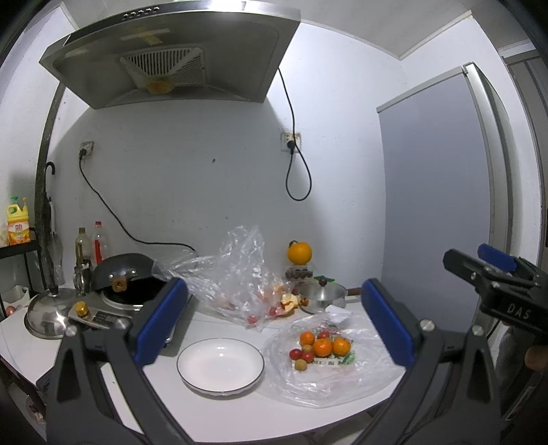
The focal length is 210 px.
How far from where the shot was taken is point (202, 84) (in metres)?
0.73

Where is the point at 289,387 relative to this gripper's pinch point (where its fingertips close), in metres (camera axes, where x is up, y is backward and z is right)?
(-0.269, -0.163, 0.032)

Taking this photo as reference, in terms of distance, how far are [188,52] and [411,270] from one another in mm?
1112

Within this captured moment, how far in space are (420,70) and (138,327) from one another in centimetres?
179.7

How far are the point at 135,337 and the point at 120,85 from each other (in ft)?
3.37

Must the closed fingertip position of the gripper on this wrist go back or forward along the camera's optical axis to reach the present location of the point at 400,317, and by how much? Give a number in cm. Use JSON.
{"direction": "back", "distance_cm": 5.7}

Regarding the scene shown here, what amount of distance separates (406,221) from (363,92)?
0.82 metres

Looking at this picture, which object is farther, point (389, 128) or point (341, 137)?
point (341, 137)

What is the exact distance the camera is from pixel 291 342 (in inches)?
17.80

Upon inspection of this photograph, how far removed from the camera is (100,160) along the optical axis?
691mm

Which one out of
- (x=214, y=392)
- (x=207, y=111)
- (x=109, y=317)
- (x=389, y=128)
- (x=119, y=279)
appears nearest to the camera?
(x=214, y=392)

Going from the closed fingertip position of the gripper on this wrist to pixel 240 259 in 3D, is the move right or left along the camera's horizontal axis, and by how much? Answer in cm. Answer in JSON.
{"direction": "left", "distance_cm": 8.8}

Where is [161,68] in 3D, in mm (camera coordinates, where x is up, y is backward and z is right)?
(559, -532, -405)

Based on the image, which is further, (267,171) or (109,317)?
(267,171)

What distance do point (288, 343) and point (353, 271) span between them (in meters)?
0.66

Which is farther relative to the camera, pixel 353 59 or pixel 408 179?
pixel 353 59

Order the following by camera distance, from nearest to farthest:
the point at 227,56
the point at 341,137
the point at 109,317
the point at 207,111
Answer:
1. the point at 109,317
2. the point at 227,56
3. the point at 207,111
4. the point at 341,137

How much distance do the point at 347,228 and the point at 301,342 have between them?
654 millimetres

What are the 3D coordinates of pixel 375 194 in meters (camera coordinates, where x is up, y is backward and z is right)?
(0.138, -1.000, 0.540)

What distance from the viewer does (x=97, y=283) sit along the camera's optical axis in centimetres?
45.6

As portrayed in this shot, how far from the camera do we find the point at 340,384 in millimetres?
282

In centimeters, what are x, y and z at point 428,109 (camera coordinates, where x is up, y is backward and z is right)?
(38.7, -49.4, 54.0)

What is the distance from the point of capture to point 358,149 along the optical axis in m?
0.97

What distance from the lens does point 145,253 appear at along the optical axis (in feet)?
2.51

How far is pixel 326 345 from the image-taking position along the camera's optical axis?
40.1 centimetres

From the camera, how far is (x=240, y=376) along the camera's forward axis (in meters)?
0.33

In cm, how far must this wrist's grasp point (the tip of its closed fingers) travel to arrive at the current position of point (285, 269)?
71.2
